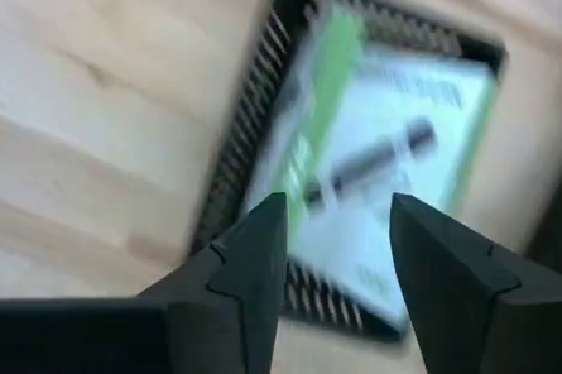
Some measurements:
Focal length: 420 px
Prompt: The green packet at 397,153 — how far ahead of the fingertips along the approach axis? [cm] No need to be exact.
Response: 7

